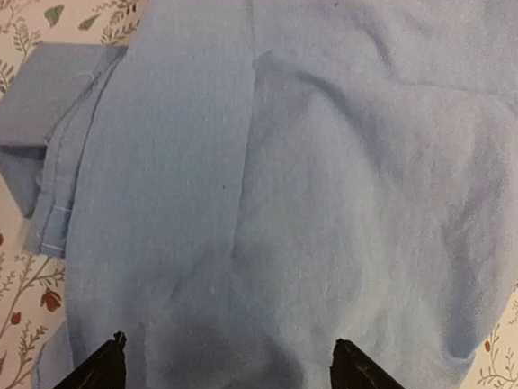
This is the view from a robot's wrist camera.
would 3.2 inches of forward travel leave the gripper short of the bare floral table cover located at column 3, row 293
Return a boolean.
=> False
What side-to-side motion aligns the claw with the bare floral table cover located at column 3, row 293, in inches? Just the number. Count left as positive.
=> +4.8
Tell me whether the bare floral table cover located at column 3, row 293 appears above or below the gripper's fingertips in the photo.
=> Above
